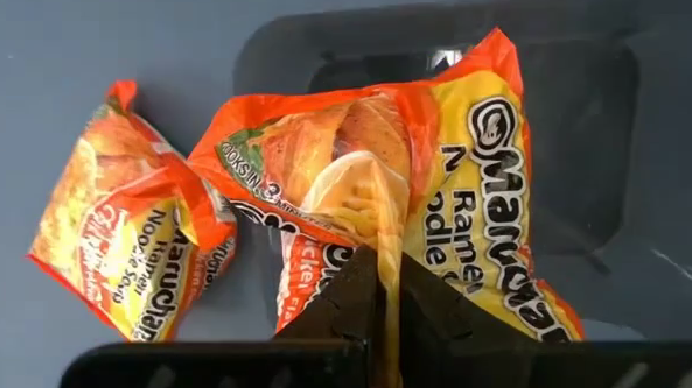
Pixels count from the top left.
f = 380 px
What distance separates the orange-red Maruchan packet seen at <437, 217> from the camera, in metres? Around 0.110 m
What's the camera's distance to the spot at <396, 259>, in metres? Around 0.089 m
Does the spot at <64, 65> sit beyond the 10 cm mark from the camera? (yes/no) Yes
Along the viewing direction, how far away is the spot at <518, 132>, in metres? Around 0.112 m
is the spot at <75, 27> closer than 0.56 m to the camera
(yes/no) Yes
